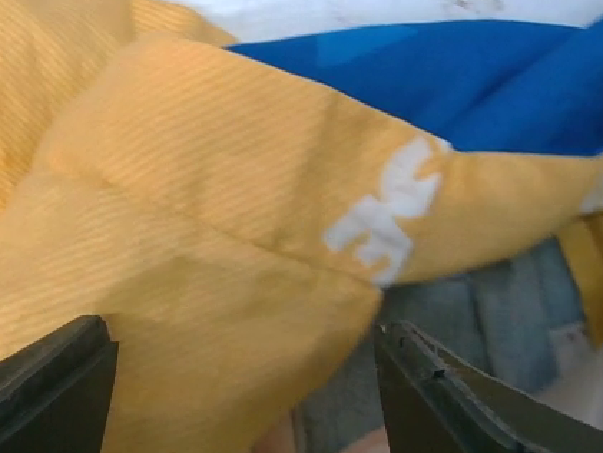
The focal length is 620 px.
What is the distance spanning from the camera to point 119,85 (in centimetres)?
15.6

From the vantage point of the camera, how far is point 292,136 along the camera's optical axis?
0.150 meters

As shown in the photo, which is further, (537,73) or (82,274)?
(537,73)

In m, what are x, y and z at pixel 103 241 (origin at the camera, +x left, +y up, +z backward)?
(0.047, -0.004, -0.146)

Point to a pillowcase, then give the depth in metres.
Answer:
[92, 165], 0.152 metres

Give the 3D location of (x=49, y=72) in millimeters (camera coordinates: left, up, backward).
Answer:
(87, 53, -212)

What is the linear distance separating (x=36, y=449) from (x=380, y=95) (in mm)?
126

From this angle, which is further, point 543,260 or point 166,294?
point 543,260

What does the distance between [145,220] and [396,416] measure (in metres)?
0.073

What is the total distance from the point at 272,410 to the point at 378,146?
7.6cm

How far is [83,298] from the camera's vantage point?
0.470 ft

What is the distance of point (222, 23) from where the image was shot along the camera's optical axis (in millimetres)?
246

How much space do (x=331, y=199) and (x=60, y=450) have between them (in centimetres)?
8.4

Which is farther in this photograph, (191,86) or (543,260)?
(543,260)

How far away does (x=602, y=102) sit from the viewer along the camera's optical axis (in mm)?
185

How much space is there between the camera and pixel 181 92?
0.491ft

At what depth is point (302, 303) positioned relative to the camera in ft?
0.518

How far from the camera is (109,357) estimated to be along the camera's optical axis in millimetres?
141
